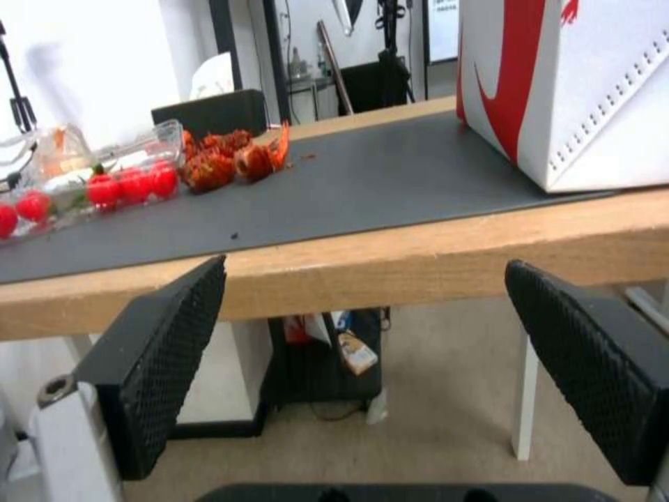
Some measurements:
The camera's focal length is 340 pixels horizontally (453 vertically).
- more distant: the point at 561,301 or the point at 51,406: point at 561,301
- the point at 219,165 z distance from camera (centimeters): 36.3
- the point at 203,331 depth from viewpoint (centimeters): 10.4
- the point at 345,447 depth (from camera) (centimeters): 106.4
